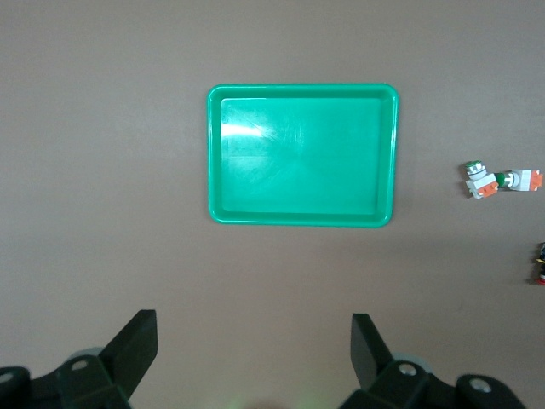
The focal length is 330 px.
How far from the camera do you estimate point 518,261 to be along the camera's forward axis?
62.3 centimetres

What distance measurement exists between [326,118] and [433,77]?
201 mm

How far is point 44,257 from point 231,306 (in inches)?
15.90

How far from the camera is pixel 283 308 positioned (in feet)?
2.187

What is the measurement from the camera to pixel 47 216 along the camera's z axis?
669 mm

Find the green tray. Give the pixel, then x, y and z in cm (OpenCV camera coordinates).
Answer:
(302, 153), at (5.1, -10.1, 61.5)

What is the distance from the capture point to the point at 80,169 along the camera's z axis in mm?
649

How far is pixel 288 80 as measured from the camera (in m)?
0.597

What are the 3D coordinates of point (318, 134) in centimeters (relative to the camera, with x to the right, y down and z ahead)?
(8.0, -13.6, 60.8)

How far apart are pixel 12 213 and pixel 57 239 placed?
106 mm

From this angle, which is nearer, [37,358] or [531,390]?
[531,390]

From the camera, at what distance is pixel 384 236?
2.069 feet

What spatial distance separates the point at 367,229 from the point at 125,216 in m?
0.477

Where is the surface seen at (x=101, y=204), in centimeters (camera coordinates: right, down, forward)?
(-34.8, -0.6, 65.8)

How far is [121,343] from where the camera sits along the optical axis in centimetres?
11.9

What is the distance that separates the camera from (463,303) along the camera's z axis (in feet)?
2.105

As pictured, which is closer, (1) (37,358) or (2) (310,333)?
(2) (310,333)
